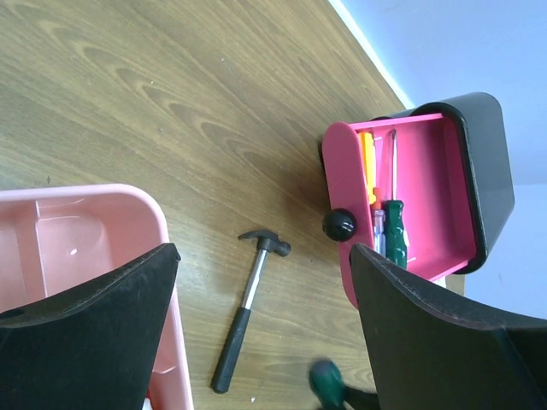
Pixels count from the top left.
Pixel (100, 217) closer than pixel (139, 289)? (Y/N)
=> N
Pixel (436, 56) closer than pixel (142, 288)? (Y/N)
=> N
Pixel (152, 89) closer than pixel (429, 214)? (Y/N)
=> Y
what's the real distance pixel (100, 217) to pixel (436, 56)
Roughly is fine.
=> They're about 610 mm apart.
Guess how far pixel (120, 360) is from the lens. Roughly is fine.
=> Pixel (120, 360) sits about 97 mm away.
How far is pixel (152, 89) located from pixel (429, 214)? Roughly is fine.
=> Looks like 322 mm.
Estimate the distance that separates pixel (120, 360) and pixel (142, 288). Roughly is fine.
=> Just about 24 mm.
